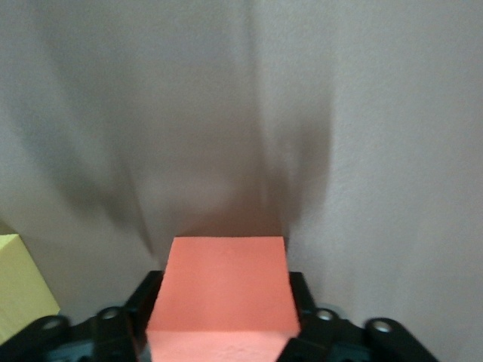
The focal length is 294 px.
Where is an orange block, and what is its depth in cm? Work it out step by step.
Position in the image: (223, 294)
Opposite edges: (156, 299), (293, 299)
Apparent size = 293 - 156 = 137 px
Physical size ≈ 6.0 cm
Distance from the camera = focal length * physical size / apparent size = 294 * 6.0 / 137 = 12.9 cm
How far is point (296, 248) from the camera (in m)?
0.169
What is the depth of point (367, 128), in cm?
13.7
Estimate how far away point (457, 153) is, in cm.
14.3
